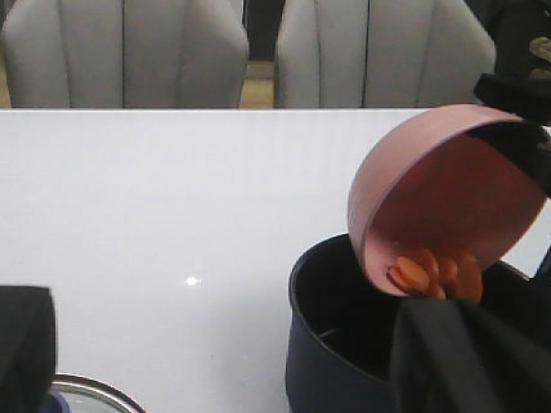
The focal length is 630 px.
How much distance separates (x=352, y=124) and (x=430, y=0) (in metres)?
0.577

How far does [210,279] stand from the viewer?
0.539 m

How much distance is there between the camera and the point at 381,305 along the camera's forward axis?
487 mm

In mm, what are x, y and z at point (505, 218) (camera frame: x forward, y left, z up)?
(409, -143, -7)

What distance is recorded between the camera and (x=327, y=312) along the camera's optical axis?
0.476 m

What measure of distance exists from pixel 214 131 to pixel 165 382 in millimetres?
457

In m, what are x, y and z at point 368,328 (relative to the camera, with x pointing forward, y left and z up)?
(0.495, -0.071, -0.093)

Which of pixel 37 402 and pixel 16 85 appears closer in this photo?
pixel 37 402

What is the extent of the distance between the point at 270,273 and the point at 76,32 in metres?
0.836

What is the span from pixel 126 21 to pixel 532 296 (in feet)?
3.402

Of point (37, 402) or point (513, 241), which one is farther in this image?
point (513, 241)

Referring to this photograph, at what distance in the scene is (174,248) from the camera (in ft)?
1.889

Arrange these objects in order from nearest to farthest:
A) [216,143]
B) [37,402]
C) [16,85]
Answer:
[37,402] → [216,143] → [16,85]

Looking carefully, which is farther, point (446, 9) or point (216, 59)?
point (446, 9)

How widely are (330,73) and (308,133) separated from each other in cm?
51.5

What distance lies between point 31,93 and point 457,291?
966mm

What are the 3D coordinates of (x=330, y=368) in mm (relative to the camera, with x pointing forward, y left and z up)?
(353, -30, -89)

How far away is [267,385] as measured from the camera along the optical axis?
1.436 ft

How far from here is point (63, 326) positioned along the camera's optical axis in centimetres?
46.9

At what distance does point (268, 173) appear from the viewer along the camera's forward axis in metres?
0.739

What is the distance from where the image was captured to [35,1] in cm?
112.0

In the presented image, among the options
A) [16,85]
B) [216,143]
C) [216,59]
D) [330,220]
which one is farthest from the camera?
[216,59]

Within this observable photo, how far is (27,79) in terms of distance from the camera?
1.126 meters
